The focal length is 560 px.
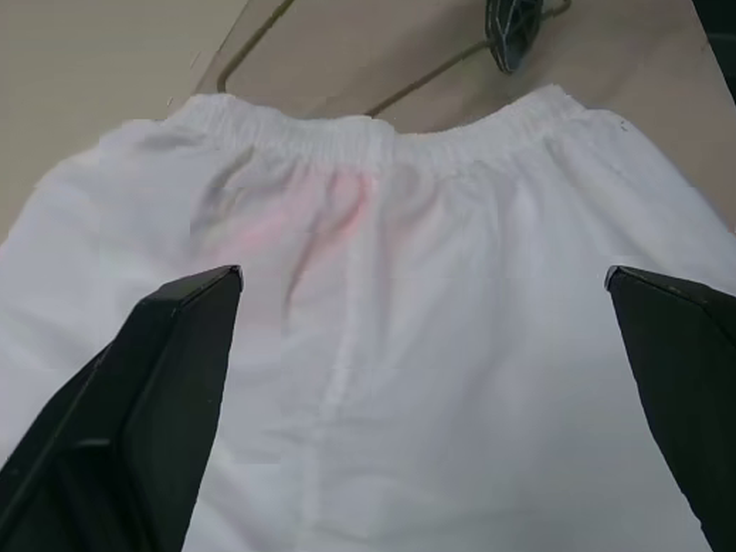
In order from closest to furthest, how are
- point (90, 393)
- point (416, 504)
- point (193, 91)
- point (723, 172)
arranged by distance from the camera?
point (90, 393) → point (416, 504) → point (723, 172) → point (193, 91)

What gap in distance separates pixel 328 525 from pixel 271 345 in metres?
0.09

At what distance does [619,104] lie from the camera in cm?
35.3

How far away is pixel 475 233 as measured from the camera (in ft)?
0.99

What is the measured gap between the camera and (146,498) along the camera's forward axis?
0.216 feet

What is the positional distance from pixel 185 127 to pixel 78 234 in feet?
0.33

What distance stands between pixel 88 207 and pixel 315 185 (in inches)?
5.68

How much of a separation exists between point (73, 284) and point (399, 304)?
19.3 centimetres

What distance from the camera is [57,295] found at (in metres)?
0.32

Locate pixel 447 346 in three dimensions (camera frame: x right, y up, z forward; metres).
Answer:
(0.037, -0.033, 0.265)

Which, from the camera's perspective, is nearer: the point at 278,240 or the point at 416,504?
the point at 416,504

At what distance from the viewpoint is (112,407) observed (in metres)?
0.06

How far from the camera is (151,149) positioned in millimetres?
367

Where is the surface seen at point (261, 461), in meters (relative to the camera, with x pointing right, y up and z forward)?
(-0.046, -0.080, 0.243)

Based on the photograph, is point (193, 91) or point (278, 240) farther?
point (193, 91)

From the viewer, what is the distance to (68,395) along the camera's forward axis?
65 millimetres

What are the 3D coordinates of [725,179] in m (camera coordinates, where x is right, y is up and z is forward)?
(0.197, 0.053, 0.301)

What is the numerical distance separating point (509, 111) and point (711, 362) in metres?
0.30

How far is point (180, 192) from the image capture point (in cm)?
35.2

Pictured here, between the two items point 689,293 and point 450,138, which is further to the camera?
point 450,138

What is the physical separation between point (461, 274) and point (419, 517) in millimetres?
121

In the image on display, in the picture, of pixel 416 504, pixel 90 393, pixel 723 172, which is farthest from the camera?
pixel 723 172

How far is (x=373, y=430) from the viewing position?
0.24m
